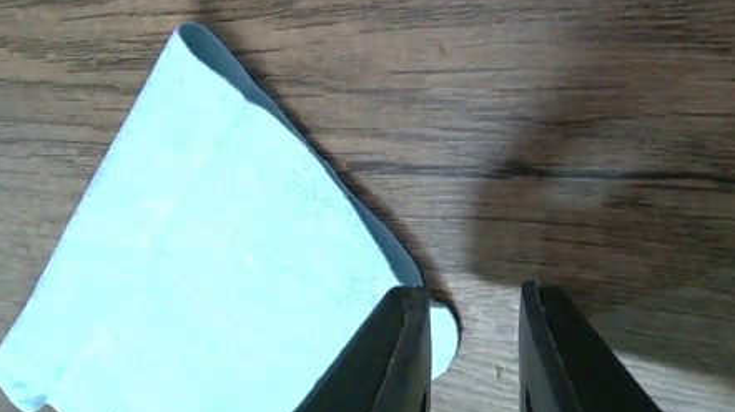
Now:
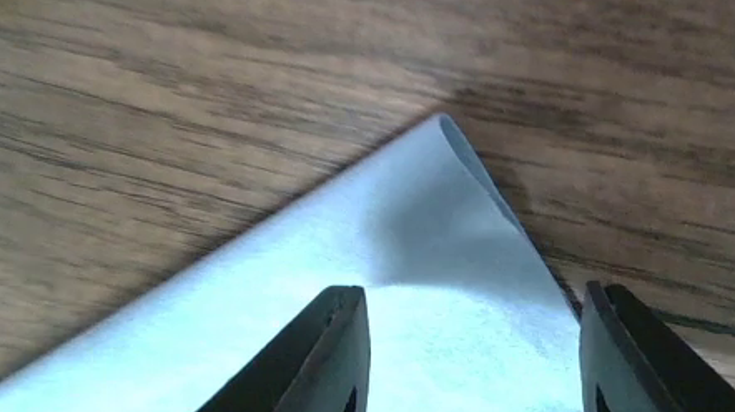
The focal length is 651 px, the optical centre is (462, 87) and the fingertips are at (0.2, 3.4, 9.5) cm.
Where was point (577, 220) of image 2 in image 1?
[317, 93]
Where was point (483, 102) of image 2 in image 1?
[221, 5]
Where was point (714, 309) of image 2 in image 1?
[442, 153]
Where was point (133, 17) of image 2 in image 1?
[4, 7]
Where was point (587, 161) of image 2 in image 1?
[305, 36]
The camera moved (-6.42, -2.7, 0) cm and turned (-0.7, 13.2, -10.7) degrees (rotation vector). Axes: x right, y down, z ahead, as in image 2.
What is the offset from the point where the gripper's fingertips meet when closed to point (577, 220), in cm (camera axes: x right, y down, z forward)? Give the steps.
Match in image 1: (317, 93)
Lens distortion: small
With the camera's turn undone = (317, 93) rotated by (0.7, -13.2, 10.7) degrees = (151, 41)
Parallax in x = 151 - 577 = -426 px
Pixels from centre = 151 - 462 = -311 px
Depth = (focal length * move right - pixels from centre * move ahead) / parallax = (651 * (-6.42) - (-311) * 0) / (-426) = (-4179.42 - 0) / (-426) = -4179.42 / (-426) = 9.8 cm
Right of the camera = (x - centre x) * depth / focal length = (577 - 462) * 9.8 / 651 = 1.7 cm
Down from the camera = (y - centre y) * depth / focal length = (220 - 87) * 9.8 / 651 = 2.0 cm
Offset = (right, down, depth) - fingertips = (1.7, 2.0, 9.8) - (0.2, 3.4, 9.5) = (1.5, -1.4, 0.3) cm
Between the fingers? maybe
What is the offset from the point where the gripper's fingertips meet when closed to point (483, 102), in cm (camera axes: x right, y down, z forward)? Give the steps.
Match in image 1: (221, 5)
Lens distortion: small
With the camera's turn undone = (221, 5) rotated by (0.7, -13.2, 10.7) degrees = (55, -77)
Parallax in x = 55 - 483 = -428 px
Pixels from centre = 55 - 462 = -407 px
Depth = (focal length * move right - pixels from centre * move ahead) / parallax = (651 * (-6.42) - (-407) * 0) / (-428) = (-4179.42 - 0) / (-428) = -4179.42 / (-428) = 9.8 cm
Right of the camera = (x - centre x) * depth / focal length = (483 - 462) * 9.8 / 651 = 0.3 cm
Down from the camera = (y - centre y) * depth / focal length = (102 - 87) * 9.8 / 651 = 0.2 cm
Offset = (right, down, depth) - fingertips = (0.3, 0.2, 9.8) - (0.2, 3.4, 9.5) = (0.1, -3.2, 0.3) cm
Between the fingers? no
